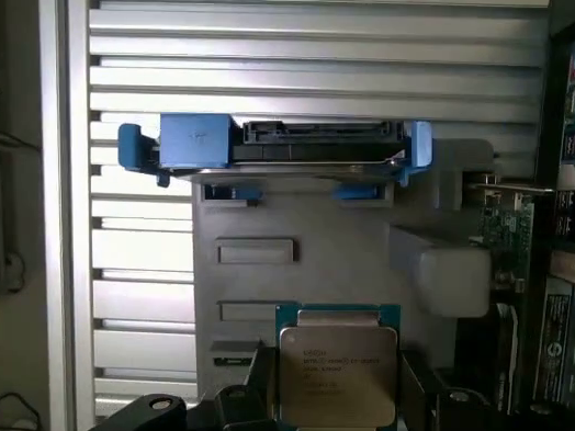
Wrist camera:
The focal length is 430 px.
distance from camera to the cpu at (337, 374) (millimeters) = 136
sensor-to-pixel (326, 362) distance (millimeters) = 136
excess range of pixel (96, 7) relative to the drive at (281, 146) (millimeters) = 161
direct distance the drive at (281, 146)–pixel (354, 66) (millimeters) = 178
